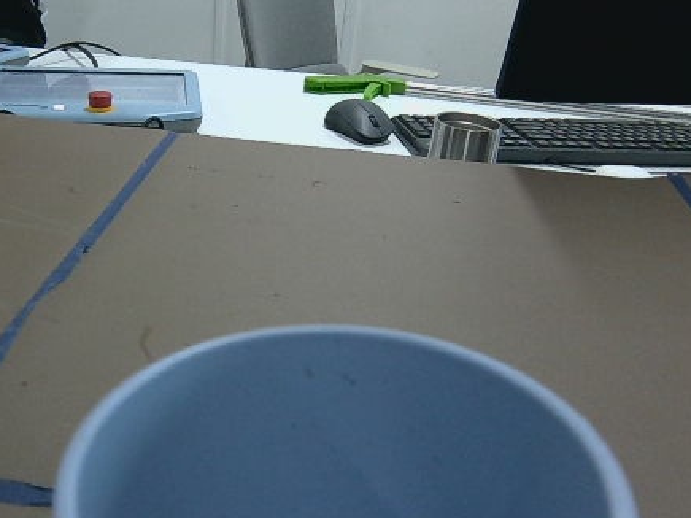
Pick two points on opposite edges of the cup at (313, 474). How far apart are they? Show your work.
Physical span ≈ 8.9 cm
Opposite edges: (59, 474), (621, 474)
Apparent span = 621 − 59 = 562 px
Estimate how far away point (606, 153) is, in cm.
91.7
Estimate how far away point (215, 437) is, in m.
0.145
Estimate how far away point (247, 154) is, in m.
0.580
